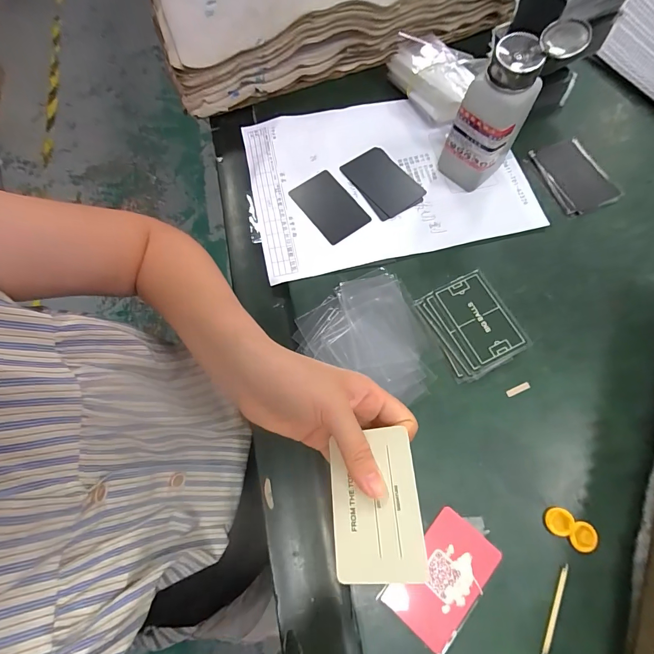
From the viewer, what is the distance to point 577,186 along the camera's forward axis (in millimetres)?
392

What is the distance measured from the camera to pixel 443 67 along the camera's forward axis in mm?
395

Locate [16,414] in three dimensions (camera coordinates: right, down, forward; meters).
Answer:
(-0.175, 0.049, 0.204)

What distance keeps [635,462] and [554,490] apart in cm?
7.0

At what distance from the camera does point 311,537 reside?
30.3 centimetres

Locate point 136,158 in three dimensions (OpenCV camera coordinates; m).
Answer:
(-0.757, -0.667, 1.436)

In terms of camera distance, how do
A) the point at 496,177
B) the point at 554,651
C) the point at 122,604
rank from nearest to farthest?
the point at 122,604 → the point at 554,651 → the point at 496,177

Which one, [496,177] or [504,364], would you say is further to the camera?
[496,177]

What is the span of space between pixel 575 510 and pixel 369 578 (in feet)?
0.635

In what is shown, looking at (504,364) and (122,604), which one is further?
(504,364)

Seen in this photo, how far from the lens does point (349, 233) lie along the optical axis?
0.380 metres

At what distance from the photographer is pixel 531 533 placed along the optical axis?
288 mm

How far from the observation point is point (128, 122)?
1.487 m

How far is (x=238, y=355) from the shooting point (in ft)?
0.802

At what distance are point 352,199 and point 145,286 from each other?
0.742ft

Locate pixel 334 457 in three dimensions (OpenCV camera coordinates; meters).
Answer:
(0.005, 0.087, 0.243)

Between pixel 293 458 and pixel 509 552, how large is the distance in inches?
7.38

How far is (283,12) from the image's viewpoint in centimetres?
37.7

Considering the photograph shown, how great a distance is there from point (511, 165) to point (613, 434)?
287 mm

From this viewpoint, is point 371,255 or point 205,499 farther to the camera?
point 371,255

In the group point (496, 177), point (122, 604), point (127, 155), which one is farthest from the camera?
point (127, 155)

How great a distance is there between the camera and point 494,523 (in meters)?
0.292

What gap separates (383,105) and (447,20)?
13.1 cm
